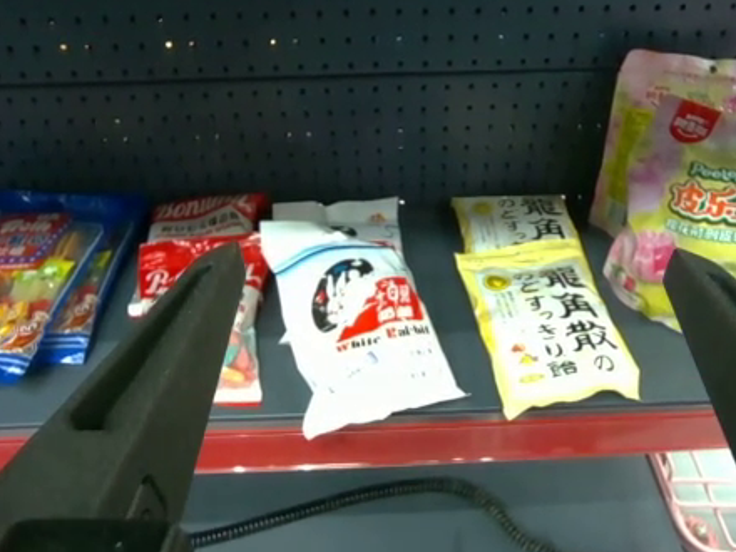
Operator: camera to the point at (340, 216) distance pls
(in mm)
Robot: 608mm
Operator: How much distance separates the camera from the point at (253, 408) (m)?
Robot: 0.466m
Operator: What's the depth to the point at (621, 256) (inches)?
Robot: 20.6in
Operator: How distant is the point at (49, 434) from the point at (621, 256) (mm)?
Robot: 532mm
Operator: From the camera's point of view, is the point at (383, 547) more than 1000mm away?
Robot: no
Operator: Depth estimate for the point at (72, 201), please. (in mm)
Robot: 621mm
